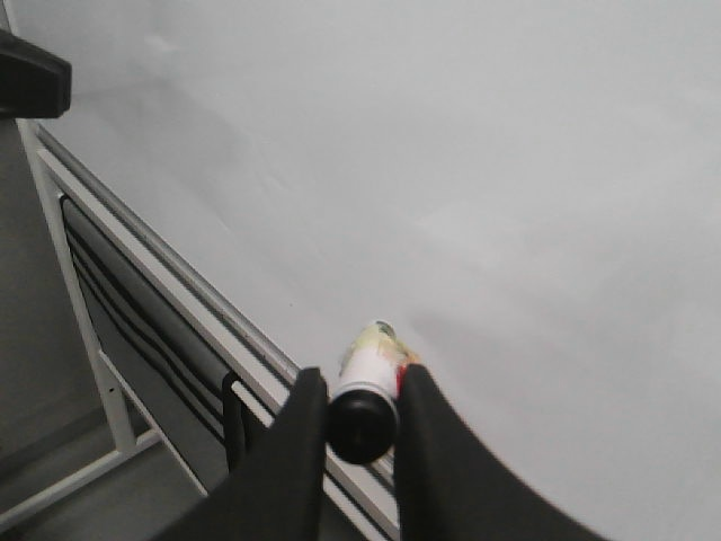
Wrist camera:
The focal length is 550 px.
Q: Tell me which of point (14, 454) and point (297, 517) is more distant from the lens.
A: point (14, 454)
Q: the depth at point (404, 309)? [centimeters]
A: roughly 28.1 cm
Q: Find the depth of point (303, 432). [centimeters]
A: roughly 8.6 cm
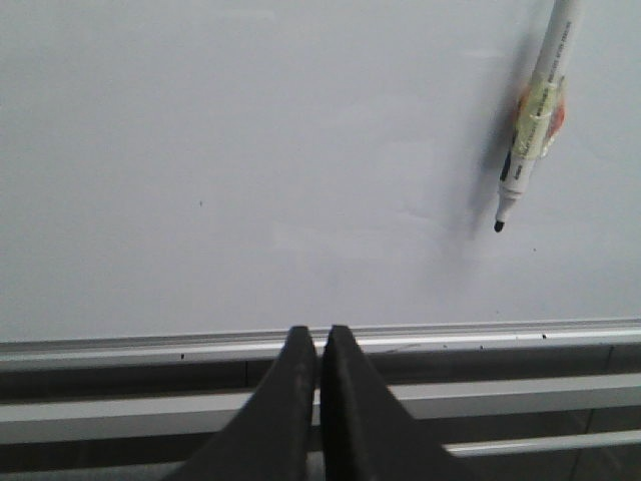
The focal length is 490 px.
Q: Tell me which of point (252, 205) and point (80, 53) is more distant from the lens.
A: point (252, 205)
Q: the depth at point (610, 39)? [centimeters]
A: roughly 26.6 cm
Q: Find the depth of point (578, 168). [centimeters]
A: roughly 29.2 cm
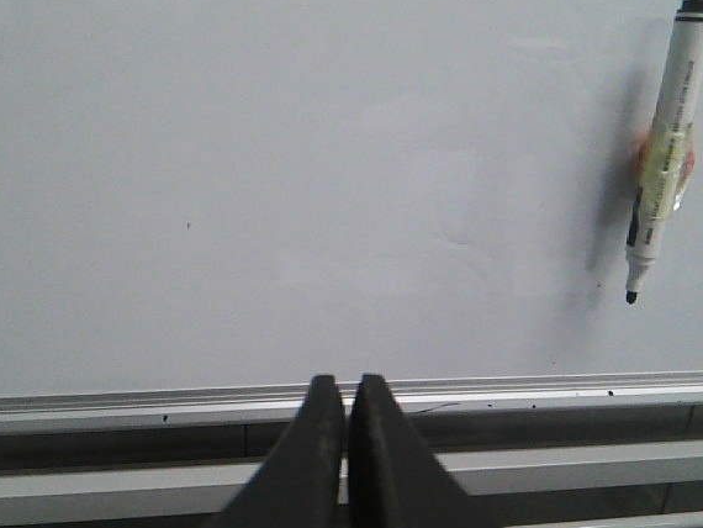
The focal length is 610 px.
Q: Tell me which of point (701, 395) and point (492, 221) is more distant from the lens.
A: point (701, 395)
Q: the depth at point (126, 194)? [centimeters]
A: roughly 25.8 cm
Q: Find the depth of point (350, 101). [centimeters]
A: roughly 25.6 cm
